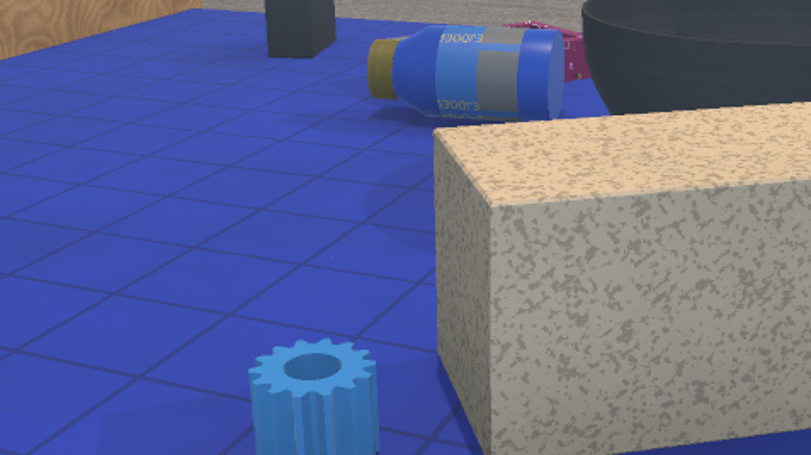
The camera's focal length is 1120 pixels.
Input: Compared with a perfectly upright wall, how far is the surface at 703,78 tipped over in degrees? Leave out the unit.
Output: 10
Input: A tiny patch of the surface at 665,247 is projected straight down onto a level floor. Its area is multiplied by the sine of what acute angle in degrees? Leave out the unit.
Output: 0
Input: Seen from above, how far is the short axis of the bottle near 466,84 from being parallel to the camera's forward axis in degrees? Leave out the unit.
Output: 17
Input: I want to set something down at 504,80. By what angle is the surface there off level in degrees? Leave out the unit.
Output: 84
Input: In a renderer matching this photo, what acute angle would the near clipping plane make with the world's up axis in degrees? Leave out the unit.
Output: 20
